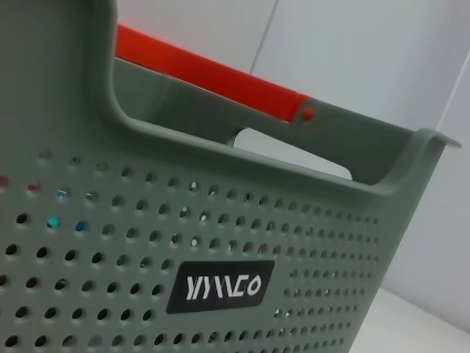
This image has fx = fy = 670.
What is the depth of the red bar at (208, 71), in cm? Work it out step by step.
True size ≈ 2.3 cm
Edges: (202, 88), (213, 61)
Size in the image = √((213 - 202)² + (88 - 61)²) = 29 px
Distance from the camera = focal length × true size / size in the image = 670 × 2.3 / 29 = 53.1 cm
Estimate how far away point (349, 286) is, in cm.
35.7
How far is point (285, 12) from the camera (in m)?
0.615
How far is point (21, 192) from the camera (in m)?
0.197
